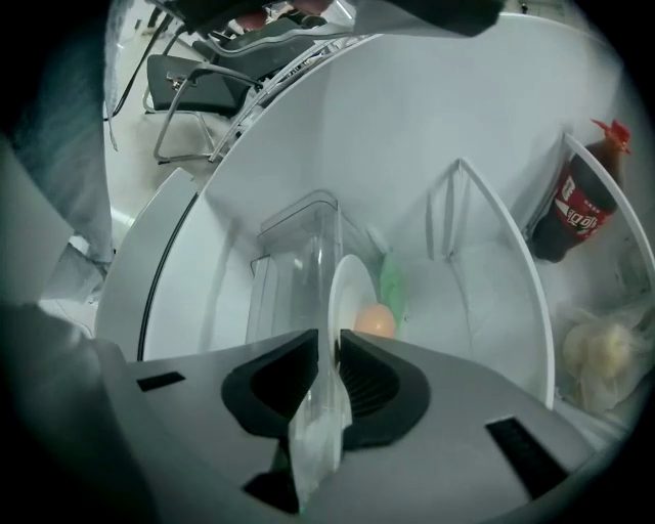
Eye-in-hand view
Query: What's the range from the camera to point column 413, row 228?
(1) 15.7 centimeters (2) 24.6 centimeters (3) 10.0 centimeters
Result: 2
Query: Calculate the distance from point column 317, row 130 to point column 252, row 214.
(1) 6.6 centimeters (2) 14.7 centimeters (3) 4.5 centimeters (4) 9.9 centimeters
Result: 2
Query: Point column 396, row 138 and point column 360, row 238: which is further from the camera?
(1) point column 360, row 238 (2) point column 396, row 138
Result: 1
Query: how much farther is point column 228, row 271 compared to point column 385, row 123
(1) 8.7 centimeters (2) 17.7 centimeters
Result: 1
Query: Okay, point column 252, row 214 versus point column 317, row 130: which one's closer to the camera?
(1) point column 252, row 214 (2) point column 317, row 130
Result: 2
